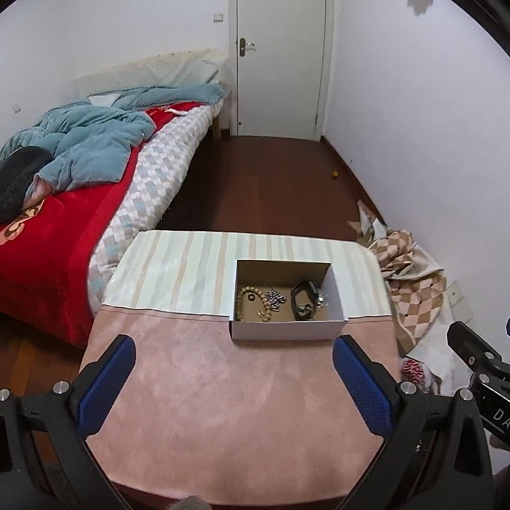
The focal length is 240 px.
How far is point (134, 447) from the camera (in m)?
0.267
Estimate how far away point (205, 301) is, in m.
0.446
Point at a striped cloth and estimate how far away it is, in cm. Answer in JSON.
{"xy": [166, 271], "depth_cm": 49.2}
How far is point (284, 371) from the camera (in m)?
0.358
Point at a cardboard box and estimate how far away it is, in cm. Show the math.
Location: (260, 275)
Edges: (288, 261), (288, 340)
Size in pixels = 340 − 261 = 79 px
True size ≈ 13.8 cm
Depth = focal length × true size / size in pixels = 240 × 13.8 / 79 = 41.9 cm
